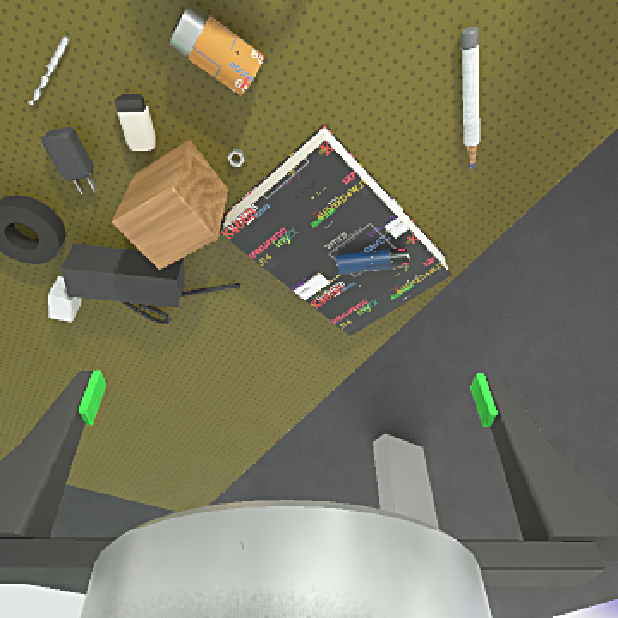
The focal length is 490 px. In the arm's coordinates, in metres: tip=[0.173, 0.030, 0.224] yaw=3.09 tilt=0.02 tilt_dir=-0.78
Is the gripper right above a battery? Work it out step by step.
Battery: at (215, 48)
Where the gripper would land: (296, 51)
Error right in the picture ≈ -0.057 m
Error up in the picture ≈ 0.009 m
Picture right, in the arm's axes = (cos(yaw), sin(yaw)) = (cos(3.09), sin(3.09)) = (-0.999, 0.052)
Picture up, in the arm's axes = (-sin(yaw), cos(yaw)) = (-0.052, -0.999)
Move = error right × picture right + error up × picture up = -0.057 × (-0.999, 0.052) + 0.009 × (-0.052, -0.999) = (0.056, -0.012) m
Target = tip + move = (0.173, 0.030) + (0.056, -0.012) = (0.229, 0.018) m
Length of the move = √(0.056² + (-0.012)²) = 0.057 m
Lined up (within 0.02 m)? 0.057 ≥ 0.02, so no
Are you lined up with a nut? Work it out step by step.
Nut: at (236, 162)
Where the gripper would land: (296, 51)
Error right in the picture ≈ -0.051 m
Error up in the picture ≈ -0.091 m
Picture right, in the arm's axes = (cos(yaw), sin(yaw)) = (cos(3.09), sin(3.09)) = (-0.999, 0.052)
Picture up, in the arm's axes = (-sin(yaw), cos(yaw)) = (-0.052, -0.999)
Move = error right × picture right + error up × picture up = -0.051 × (-0.999, 0.052) + (-0.091) × (-0.052, -0.999) = (0.056, 0.088) m
Target = tip + move = (0.173, 0.030) + (0.056, 0.088) = (0.229, 0.118) m
Length of the move = √(0.056² + 0.088²) = 0.104 m
Lined up (within 0.02 m)? 0.104 ≥ 0.02, so no
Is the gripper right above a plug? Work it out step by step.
Plug: at (136, 122)
Where the gripper would land: (296, 51)
Error right in the picture ≈ -0.129 m
Error up in the picture ≈ -0.052 m
Picture right, in the arm's axes = (cos(yaw), sin(yaw)) = (cos(3.09), sin(3.09)) = (-0.999, 0.052)
Picture up, in the arm's axes = (-sin(yaw), cos(yaw)) = (-0.052, -0.999)
Move = error right × picture right + error up × picture up = -0.129 × (-0.999, 0.052) + (-0.052) × (-0.052, -0.999) = (0.132, 0.045) m
Target = tip + move = (0.173, 0.030) + (0.132, 0.045) = (0.305, 0.075) m
Length of the move = √(0.132² + 0.045²) = 0.139 m
Lined up (within 0.02 m)? 0.139 ≥ 0.02, so no
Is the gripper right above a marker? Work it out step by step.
Marker: at (471, 90)
Where the gripper would land: (296, 51)
Error right in the picture ≈ 0.136 m
Error up in the picture ≈ -0.022 m
Picture right, in the arm's axes = (cos(yaw), sin(yaw)) = (cos(3.09), sin(3.09)) = (-0.999, 0.052)
Picture up, in the arm's axes = (-sin(yaw), cos(yaw)) = (-0.052, -0.999)
Move = error right × picture right + error up × picture up = 0.136 × (-0.999, 0.052) + (-0.022) × (-0.052, -0.999) = (-0.135, 0.029) m
Target = tip + move = (0.173, 0.030) + (-0.135, 0.029) = (0.038, 0.059) m
Length of the move = √((-0.135)² + 0.029²) = 0.138 m
Lined up (within 0.02 m)? 0.138 ≥ 0.02, so no
